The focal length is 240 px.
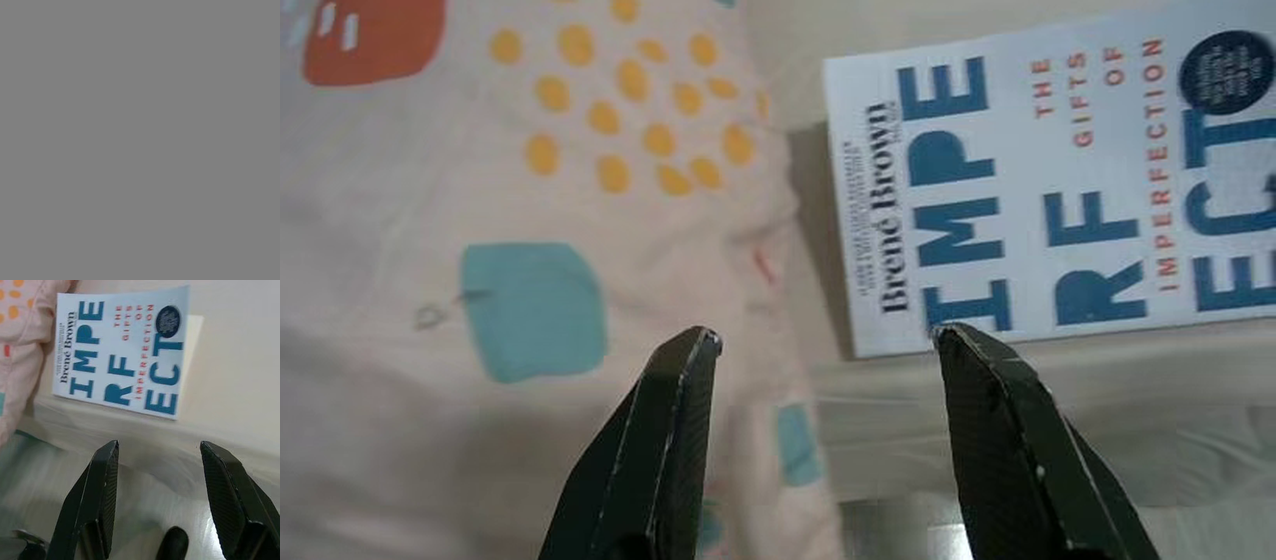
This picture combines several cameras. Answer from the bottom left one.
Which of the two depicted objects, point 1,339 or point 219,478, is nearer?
point 219,478

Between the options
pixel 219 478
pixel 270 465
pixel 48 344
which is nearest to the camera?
pixel 219 478

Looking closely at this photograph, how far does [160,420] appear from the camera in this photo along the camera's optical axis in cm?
30.0

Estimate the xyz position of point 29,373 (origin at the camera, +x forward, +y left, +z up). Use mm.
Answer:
(350, 163, 69)

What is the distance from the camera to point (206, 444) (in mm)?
110

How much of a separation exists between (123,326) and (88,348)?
2.40 inches

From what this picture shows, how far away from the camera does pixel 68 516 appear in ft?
0.233

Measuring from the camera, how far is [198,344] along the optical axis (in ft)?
0.999

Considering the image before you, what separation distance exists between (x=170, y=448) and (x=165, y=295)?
0.630 ft

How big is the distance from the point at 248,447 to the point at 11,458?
2.858 ft

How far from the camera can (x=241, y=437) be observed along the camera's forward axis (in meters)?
0.251

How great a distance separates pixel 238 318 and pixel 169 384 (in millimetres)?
127

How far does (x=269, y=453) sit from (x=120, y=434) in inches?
7.92

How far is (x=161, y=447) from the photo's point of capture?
33.1 cm

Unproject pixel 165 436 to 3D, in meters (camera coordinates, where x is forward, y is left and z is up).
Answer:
(0.304, -0.032, -0.020)

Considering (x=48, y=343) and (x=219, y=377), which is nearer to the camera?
(x=219, y=377)

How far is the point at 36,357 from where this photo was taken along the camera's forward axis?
35.8 cm

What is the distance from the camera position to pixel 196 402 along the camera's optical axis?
0.908ft

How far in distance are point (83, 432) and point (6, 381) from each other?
0.140 metres

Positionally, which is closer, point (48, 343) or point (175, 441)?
point (175, 441)

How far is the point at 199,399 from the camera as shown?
0.276 meters

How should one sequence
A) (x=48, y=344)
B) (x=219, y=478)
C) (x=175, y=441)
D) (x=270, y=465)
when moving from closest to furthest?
(x=219, y=478) < (x=270, y=465) < (x=175, y=441) < (x=48, y=344)

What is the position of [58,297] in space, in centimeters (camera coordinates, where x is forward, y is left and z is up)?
(34.6, 11.9, 17.9)
